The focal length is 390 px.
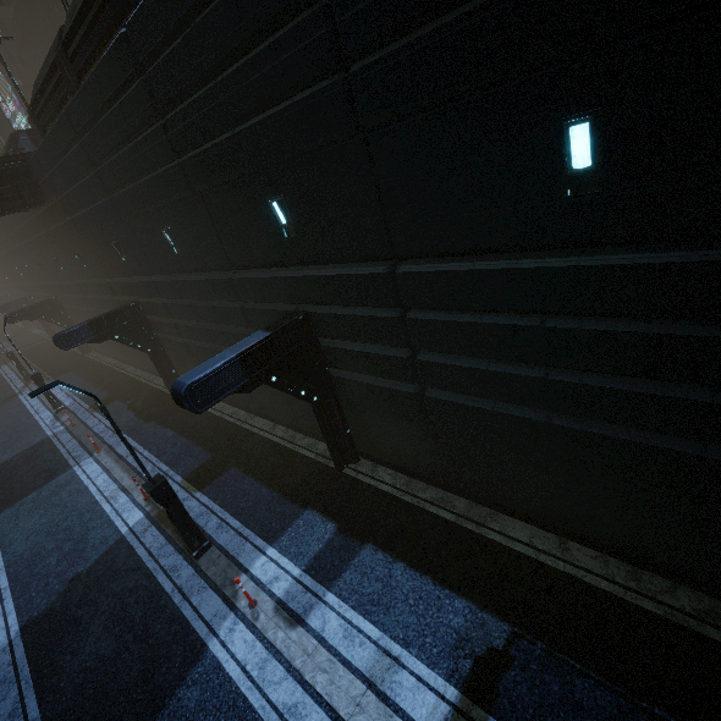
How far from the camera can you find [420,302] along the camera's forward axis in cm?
730

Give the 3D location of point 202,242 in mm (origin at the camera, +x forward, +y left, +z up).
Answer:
(11758, 4823, 3598)

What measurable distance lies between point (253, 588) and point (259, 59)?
1079cm

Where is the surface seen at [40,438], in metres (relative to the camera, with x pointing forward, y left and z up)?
(19.48, 16.12, -3.90)

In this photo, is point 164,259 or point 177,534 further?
point 164,259

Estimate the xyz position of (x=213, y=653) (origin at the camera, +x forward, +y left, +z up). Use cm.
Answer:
(798, 300, -594)

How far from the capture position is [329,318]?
932 cm

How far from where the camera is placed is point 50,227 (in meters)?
21.3

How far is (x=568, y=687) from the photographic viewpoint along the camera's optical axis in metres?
6.15

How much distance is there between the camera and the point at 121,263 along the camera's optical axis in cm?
1727

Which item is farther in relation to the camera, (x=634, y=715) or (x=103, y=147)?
(x=103, y=147)

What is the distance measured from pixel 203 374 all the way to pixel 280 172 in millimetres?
4516

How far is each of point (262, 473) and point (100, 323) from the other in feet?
34.6

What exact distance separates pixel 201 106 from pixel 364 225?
185 inches

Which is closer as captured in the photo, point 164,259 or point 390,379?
point 390,379

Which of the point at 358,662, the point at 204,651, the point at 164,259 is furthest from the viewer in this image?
the point at 164,259

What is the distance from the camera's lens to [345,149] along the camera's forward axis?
6.88 meters

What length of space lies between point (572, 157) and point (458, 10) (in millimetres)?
2240

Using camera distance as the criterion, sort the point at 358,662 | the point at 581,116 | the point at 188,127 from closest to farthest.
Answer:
1. the point at 581,116
2. the point at 358,662
3. the point at 188,127

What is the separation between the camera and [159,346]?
1864cm

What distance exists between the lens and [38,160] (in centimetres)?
1690

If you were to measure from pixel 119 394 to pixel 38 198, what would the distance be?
10500mm

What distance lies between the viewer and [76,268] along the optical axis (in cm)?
2269
